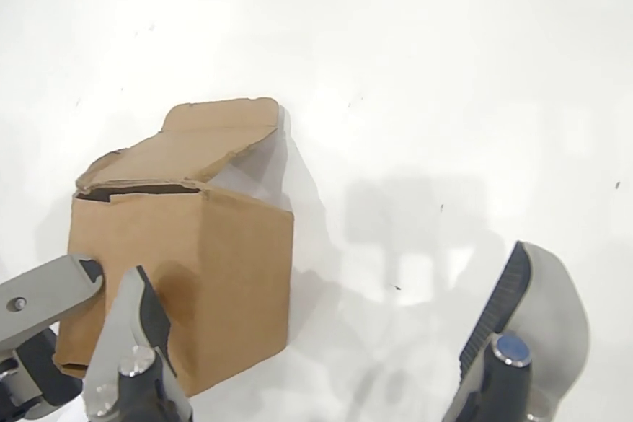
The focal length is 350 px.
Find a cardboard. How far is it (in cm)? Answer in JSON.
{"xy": [213, 250], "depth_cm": 13.9}
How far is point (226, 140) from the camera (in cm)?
18.6
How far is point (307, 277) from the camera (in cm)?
20.1
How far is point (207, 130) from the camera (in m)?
0.210
